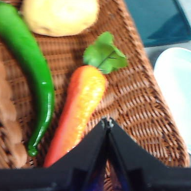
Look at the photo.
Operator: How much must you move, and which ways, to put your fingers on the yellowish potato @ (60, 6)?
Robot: Left by 4.9 cm, up by 6.2 cm and forward by 13.4 cm
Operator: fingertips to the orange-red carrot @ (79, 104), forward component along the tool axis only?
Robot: About 9.3 cm
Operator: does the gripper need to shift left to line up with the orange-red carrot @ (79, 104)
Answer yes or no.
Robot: Yes
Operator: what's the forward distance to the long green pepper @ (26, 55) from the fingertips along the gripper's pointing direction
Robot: About 10.4 cm
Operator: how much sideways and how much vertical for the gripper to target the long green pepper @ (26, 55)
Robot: Left by 8.2 cm and up by 1.6 cm
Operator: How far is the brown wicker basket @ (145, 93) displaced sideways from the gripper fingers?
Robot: Right by 4.8 cm
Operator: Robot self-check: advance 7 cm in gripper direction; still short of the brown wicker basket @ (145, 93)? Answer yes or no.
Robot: Yes
